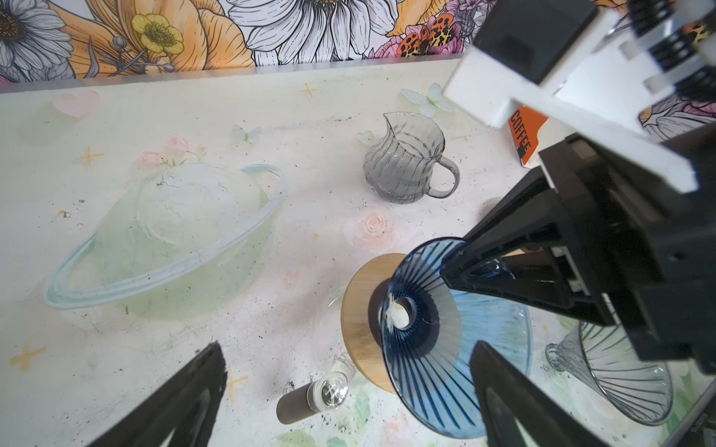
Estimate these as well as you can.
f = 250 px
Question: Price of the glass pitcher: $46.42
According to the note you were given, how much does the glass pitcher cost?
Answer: The glass pitcher costs $46.42.

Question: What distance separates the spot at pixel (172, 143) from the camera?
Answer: 36.0 cm

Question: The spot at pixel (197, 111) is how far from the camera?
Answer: 39.2 cm

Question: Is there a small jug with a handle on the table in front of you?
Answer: Yes, there is.

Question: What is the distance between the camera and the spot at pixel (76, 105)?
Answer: 35.4 cm

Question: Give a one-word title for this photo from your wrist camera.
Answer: Glassware

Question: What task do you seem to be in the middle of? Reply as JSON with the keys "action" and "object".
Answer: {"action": "handling with a gripper", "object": "blue ribbed glass cone"}

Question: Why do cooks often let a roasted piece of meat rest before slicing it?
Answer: Resting helps the meat hold on to its juices, so less runs out when it is cut.

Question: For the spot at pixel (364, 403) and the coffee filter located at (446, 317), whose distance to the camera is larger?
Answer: the spot at pixel (364, 403)

